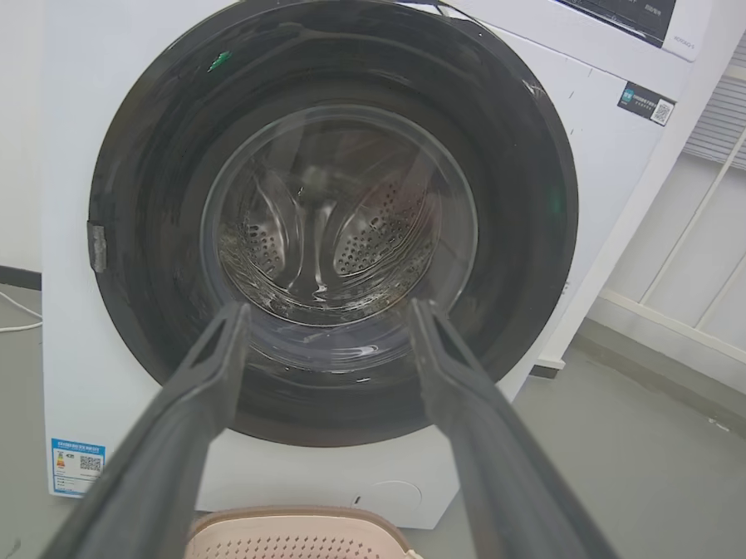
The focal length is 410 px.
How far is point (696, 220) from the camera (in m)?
1.58
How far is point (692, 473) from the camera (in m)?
1.11
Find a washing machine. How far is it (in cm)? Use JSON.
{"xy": [326, 159], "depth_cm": 43.6}
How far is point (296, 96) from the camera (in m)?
0.37
